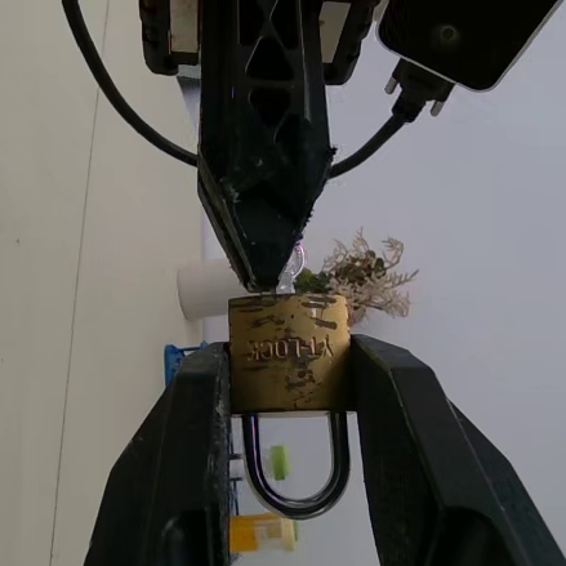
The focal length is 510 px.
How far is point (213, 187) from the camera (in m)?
0.105
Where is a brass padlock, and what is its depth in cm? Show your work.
Position in the image: (289, 352)
Opposite edges: (230, 353), (348, 353)
Span in the image = 348 - 230 = 118 px
Real span ≈ 2.3 cm
Depth = focal length · real span / span in the image = 510 · 2.3 / 118 = 9.9 cm
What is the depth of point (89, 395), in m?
0.362
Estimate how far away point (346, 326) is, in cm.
10.0
